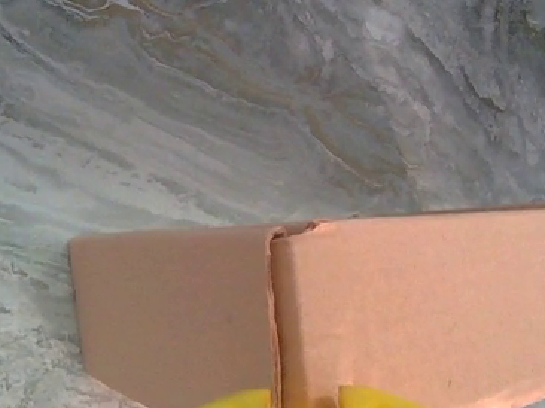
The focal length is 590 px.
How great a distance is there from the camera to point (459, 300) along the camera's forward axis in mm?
113

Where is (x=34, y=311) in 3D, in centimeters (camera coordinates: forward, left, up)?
(16.7, 6.7, -3.0)

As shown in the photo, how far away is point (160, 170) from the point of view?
0.190 metres

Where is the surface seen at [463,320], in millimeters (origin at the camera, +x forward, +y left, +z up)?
(112, -37, -23)

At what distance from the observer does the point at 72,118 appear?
175mm

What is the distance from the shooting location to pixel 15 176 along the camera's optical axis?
165 mm

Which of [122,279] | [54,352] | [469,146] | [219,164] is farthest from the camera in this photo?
[469,146]

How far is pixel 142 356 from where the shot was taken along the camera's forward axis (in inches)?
5.46

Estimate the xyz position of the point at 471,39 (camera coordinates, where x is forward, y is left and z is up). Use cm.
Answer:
(29.1, -10.1, 8.3)

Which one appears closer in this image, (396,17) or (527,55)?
(396,17)

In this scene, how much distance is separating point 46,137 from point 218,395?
0.321 ft

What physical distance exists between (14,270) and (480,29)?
0.247m

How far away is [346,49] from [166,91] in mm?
85

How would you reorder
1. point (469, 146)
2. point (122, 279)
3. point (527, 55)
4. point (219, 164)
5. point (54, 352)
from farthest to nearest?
point (527, 55) > point (469, 146) > point (219, 164) > point (54, 352) > point (122, 279)

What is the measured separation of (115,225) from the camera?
0.181 metres

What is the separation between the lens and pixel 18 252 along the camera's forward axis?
165 mm

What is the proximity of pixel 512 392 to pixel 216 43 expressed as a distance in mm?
146

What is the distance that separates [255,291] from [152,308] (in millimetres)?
43

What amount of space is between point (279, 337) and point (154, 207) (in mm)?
105

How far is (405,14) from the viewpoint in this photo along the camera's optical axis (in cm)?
26.2

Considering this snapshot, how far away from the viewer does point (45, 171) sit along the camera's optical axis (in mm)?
170

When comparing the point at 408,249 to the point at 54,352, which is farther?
the point at 54,352

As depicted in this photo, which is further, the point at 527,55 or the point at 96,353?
the point at 527,55
